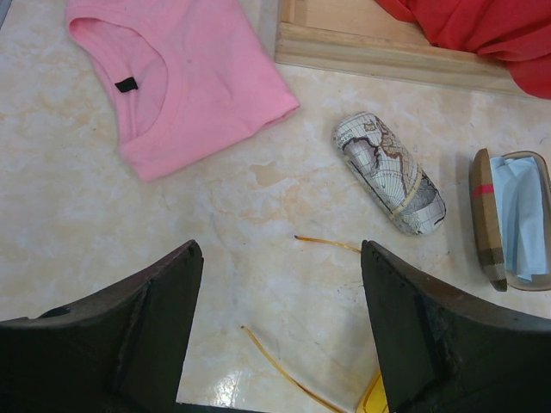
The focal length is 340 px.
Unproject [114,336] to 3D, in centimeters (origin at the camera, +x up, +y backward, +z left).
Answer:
(-2.9, -7.3, 3.6)

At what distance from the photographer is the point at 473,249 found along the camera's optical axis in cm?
39.6

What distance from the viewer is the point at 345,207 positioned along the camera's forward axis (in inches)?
15.18

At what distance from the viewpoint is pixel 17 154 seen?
0.349 m

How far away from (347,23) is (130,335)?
18.33 inches

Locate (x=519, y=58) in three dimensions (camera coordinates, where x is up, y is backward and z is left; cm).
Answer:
(15.6, -34.7, -25.0)

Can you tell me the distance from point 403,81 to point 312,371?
367 mm

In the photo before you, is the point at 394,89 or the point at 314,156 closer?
the point at 314,156

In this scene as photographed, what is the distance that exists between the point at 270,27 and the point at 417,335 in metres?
0.429

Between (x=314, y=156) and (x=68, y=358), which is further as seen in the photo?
(x=314, y=156)

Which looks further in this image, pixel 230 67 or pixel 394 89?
pixel 394 89

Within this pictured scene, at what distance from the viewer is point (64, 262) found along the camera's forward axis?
0.333 meters

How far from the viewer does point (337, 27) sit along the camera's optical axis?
1.423 feet

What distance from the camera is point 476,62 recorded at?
391 millimetres

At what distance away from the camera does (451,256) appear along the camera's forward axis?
390 mm

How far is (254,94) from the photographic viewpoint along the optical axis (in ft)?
1.215

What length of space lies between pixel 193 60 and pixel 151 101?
2.64 inches
